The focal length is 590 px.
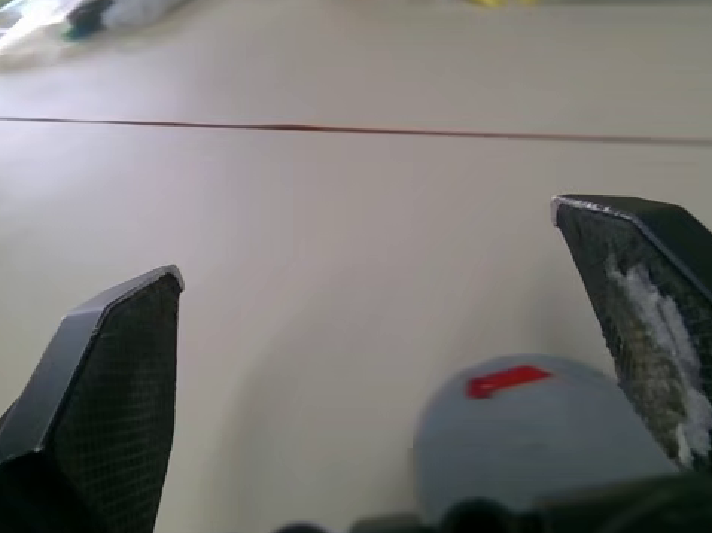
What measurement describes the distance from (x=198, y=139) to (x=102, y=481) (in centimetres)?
23.8

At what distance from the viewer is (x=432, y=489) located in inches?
4.35

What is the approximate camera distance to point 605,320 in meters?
0.088

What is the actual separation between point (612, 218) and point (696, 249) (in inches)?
0.53

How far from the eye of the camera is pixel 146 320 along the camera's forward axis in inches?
3.34

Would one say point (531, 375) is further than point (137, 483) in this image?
Yes

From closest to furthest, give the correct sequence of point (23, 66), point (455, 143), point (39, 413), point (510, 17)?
point (39, 413) → point (455, 143) → point (510, 17) → point (23, 66)

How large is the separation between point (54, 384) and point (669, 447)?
73 mm

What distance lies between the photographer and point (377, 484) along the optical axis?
0.389 feet

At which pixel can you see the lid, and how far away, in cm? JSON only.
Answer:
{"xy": [529, 432], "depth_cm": 10.7}

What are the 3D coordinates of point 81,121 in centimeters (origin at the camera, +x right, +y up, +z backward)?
(-17.4, 9.2, -35.2)

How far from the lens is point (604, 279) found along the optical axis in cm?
8.7

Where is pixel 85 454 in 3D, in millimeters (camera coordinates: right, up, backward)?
(-30, -21, -63)

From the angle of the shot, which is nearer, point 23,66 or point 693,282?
point 693,282

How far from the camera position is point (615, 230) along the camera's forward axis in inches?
3.22

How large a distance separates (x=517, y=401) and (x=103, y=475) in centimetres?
8.0

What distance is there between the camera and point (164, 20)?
0.483m

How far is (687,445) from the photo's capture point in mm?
70
